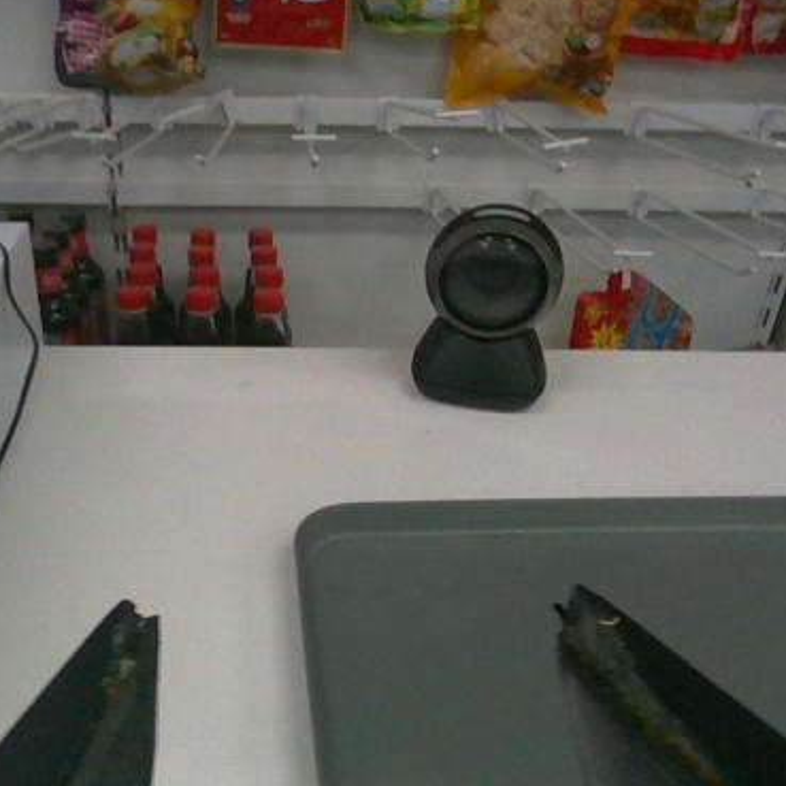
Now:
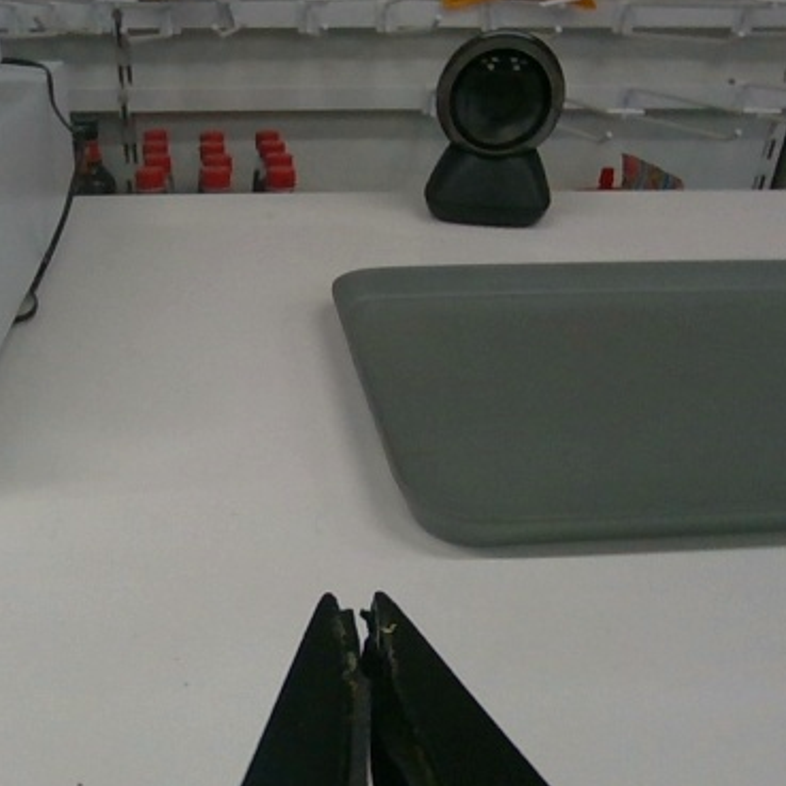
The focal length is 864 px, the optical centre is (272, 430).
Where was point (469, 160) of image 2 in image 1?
[459, 338]
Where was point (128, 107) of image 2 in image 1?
[118, 200]
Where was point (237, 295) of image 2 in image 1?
[197, 517]
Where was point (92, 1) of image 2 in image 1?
[81, 94]
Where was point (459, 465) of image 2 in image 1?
out of view
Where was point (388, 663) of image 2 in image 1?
on the gripper
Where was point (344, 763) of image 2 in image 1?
on the gripper
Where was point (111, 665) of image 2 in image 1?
out of view
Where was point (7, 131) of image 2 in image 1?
out of view
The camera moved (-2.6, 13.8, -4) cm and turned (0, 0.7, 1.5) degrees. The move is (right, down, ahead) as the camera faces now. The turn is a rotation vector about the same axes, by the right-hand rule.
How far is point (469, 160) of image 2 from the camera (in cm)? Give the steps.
In image 1: (459, 338)
Lens distortion: small
With the camera's turn undone = (459, 338) rotated by (0, -0.7, -1.5) degrees = (446, 334)
Disparity in y = 334 − 160 = 174 px
Pixels from centre = 334 − 430 = -96 px
Depth = (focal length × move down − pixels from centre × move ahead) / disparity = (864 × 13.8 − (-96) × (-4)) / 174 = (11923.2 − 384) / 174 = 11539.2 / 174 = 66.3 cm
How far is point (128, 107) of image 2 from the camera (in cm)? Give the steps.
In image 1: (118, 200)
Lens distortion: small
With the camera's turn undone = (118, 200) rotated by (0, -0.7, -1.5) degrees = (101, 204)
Disparity in y = 204 − 107 = 97 px
Pixels from centre = 204 − 430 = -226 px
Depth = (focal length × move down − pixels from centre × move ahead) / disparity = (864 × 13.8 − (-226) × (-4)) / 97 = (11923.2 − 904) / 97 = 11019.2 / 97 = 113.6 cm
